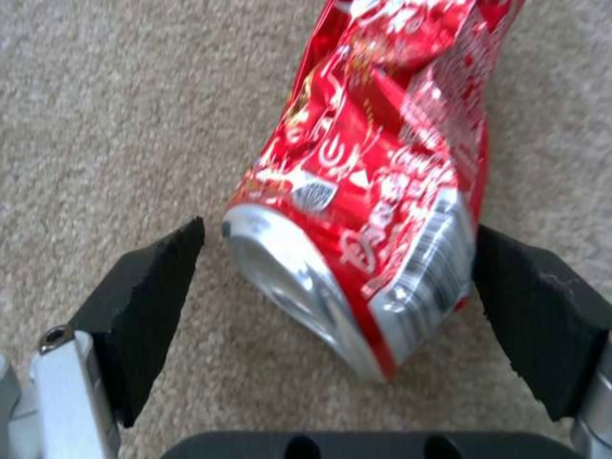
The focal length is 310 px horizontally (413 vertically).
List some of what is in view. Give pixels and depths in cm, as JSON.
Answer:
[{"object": "crushed red can", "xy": [370, 192], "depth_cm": 8.7}]

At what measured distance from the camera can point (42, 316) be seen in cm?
12.0

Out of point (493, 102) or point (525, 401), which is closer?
point (525, 401)

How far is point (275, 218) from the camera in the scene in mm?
88

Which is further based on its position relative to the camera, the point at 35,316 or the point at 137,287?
the point at 35,316

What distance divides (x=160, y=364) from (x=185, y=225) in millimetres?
37

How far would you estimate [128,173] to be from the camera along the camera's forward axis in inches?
5.19

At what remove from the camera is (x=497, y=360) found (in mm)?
111

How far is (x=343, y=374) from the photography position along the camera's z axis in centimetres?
11.2

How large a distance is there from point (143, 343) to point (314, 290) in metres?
0.047

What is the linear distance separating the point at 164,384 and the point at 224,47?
11.1 centimetres

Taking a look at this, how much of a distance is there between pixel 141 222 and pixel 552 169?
0.169 meters

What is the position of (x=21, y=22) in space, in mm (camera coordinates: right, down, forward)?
(-138, -76, 152)

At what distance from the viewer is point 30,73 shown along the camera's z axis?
14.5cm

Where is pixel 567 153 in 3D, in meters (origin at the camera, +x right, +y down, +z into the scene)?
(0.108, -0.024, 0.129)

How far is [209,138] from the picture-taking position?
13.4 cm

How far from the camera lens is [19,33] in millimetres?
150

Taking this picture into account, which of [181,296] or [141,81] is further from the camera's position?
[141,81]
